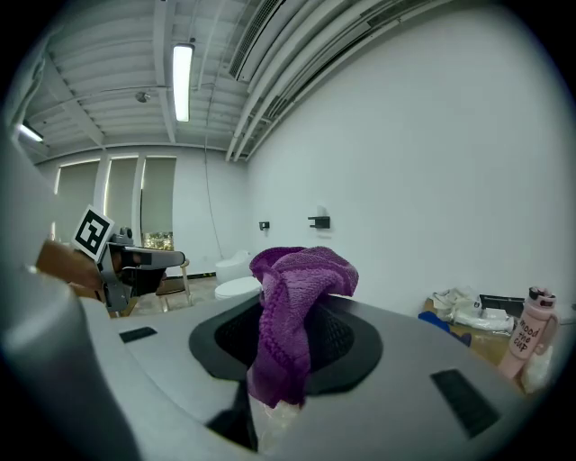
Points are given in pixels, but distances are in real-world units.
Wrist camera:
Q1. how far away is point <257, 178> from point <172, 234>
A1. It comes to 2.03 meters.

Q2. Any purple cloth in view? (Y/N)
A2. Y

